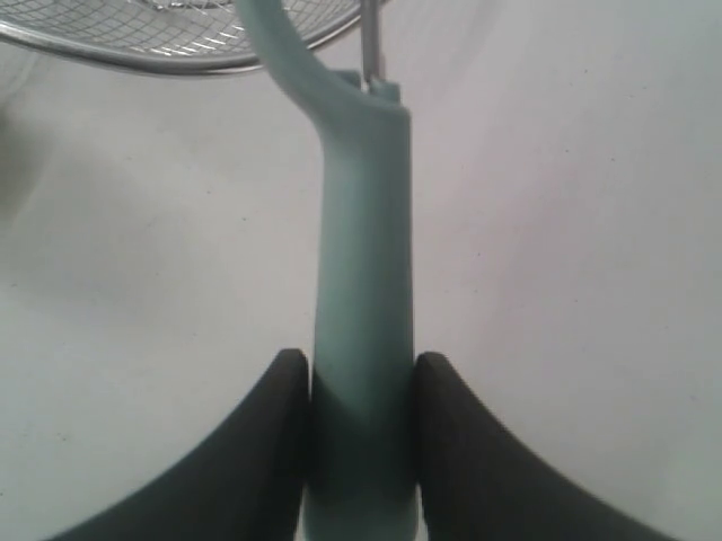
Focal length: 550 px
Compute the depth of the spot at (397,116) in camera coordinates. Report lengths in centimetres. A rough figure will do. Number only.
12
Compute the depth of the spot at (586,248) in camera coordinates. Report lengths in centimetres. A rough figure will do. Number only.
26
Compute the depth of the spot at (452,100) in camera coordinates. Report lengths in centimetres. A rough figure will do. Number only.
26
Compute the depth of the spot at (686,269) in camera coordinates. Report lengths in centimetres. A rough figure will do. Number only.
27
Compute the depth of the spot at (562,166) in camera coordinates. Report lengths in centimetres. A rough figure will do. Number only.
26
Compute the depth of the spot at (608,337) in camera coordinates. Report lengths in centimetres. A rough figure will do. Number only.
27
